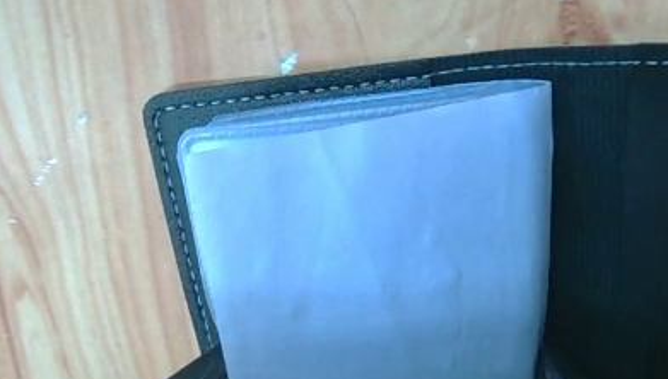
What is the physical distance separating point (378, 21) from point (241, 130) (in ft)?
0.15

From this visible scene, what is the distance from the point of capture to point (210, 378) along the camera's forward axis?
4.70 inches

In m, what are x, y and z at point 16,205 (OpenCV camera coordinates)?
(-0.071, 0.004, 0.173)

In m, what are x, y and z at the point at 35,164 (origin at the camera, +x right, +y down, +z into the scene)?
(-0.065, -0.005, 0.169)

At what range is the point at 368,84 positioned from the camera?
0.464ft

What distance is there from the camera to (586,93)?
118 mm

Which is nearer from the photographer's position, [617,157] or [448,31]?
[617,157]

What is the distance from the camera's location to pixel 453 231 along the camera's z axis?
0.387 feet

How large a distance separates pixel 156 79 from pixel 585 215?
0.293 feet

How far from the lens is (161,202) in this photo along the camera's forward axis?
16.3 cm

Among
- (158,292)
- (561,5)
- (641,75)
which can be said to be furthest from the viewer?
(158,292)

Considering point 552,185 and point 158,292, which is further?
point 158,292

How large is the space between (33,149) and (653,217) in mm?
129

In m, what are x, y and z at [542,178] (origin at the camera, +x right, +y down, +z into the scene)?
(0.036, -0.002, 0.124)

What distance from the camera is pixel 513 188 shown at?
0.397 feet

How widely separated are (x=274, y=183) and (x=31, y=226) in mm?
90

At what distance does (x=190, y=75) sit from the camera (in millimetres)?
154

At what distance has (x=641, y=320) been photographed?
0.12m

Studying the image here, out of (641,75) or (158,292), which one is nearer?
(641,75)

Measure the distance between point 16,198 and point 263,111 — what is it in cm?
7.3

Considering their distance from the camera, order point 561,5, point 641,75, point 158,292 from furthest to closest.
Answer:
point 158,292 → point 561,5 → point 641,75

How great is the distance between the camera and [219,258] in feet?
0.35

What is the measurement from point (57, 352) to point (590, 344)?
0.418 ft
